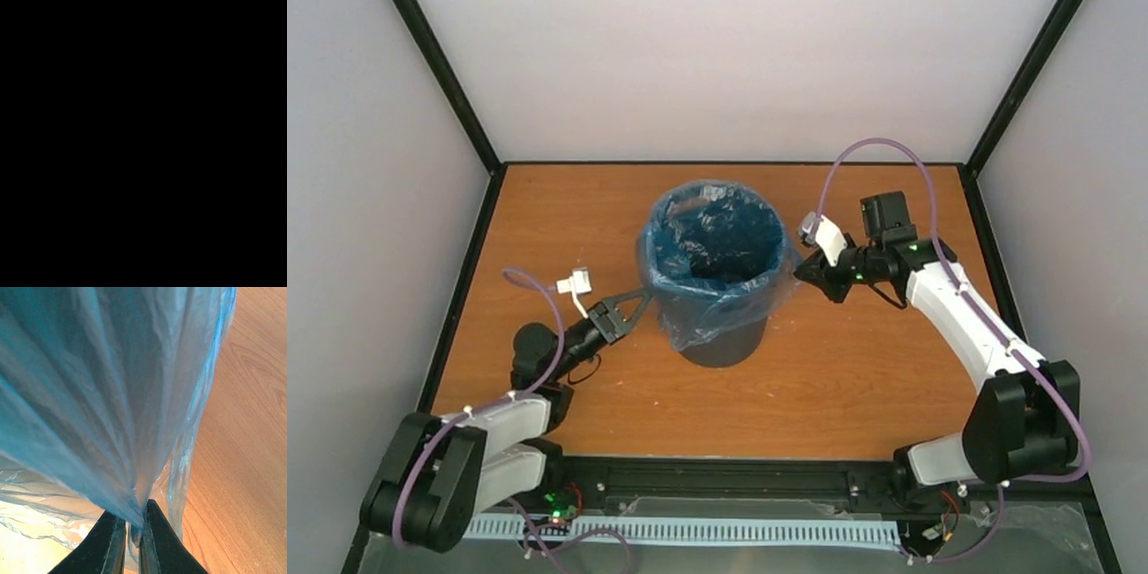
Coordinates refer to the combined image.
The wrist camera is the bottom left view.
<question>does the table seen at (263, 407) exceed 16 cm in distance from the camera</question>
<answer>yes</answer>
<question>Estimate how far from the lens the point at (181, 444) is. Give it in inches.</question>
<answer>approximately 11.2 in</answer>
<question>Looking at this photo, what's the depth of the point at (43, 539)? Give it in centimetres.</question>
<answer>approximately 25.5 cm</answer>
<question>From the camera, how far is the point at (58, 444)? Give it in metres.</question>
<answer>approximately 0.230 m</answer>
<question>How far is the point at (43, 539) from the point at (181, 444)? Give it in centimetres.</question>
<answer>approximately 19.2 cm</answer>
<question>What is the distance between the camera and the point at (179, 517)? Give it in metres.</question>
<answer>approximately 0.262 m</answer>
